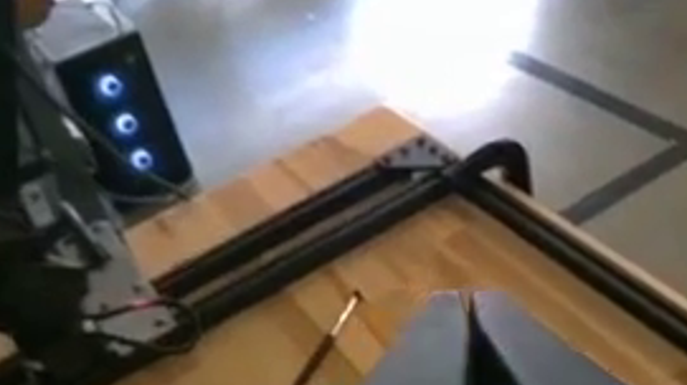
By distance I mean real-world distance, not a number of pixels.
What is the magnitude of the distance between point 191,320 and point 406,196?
0.220m

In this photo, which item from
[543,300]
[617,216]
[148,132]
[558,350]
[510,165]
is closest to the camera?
[558,350]

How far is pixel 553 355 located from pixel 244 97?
280.1cm

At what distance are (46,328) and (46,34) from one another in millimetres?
1854

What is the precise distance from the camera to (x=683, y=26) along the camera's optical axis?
8.557 feet

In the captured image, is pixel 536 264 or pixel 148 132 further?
pixel 148 132

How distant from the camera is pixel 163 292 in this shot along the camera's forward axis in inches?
28.26

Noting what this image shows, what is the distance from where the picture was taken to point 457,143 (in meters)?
2.348

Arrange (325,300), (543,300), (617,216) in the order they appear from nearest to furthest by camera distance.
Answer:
(543,300), (325,300), (617,216)

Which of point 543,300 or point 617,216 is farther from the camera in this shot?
point 617,216

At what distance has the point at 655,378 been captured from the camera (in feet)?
1.826

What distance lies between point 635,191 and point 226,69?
1591mm

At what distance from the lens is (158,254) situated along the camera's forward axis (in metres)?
0.773

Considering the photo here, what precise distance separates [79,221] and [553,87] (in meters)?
1.963

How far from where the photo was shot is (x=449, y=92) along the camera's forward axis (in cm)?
257.8

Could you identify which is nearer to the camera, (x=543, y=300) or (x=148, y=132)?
(x=543, y=300)

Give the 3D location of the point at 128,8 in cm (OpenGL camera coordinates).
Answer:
(-94.5, 81.5, -372.3)

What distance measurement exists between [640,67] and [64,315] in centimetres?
220.3

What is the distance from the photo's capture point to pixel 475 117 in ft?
8.003

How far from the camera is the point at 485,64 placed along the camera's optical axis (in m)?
2.677

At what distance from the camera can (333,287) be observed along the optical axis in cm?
70.5

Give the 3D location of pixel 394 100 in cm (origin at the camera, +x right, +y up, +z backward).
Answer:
(16.6, 29.4, -261.7)

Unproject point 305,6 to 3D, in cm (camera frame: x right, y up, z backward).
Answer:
(-14.6, 75.2, -334.9)
